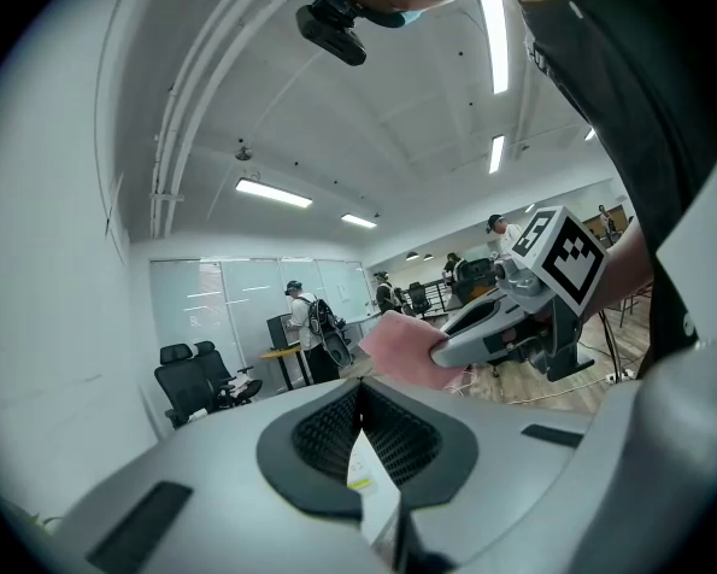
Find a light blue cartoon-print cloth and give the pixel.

I don't see the light blue cartoon-print cloth anywhere in the frame.

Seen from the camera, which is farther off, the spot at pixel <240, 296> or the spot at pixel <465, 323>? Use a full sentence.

Of the spot at pixel <240, 296> and the spot at pixel <465, 323>, the more distant from the viewpoint is the spot at pixel <240, 296>.

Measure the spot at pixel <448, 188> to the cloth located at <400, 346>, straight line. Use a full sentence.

The straight-line distance between the spot at pixel <448, 188> and the cloth located at <400, 346> is 5.6m.

